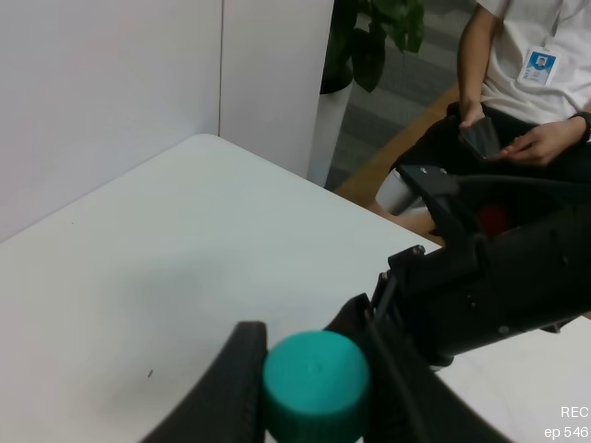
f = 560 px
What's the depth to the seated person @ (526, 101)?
Around 1131 millimeters.
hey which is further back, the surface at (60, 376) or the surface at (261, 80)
The surface at (261, 80).
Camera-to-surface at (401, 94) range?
Around 2394 millimeters.
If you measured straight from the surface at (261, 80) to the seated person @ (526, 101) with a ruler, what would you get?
Around 589 millimeters.
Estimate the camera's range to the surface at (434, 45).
Around 2868 millimeters.
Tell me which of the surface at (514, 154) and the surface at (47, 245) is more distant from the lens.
The surface at (514, 154).
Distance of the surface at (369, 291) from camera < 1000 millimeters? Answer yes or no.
Yes.
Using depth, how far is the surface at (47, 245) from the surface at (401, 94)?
Around 2030 millimeters.
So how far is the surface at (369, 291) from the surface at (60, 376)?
Around 299 millimeters.
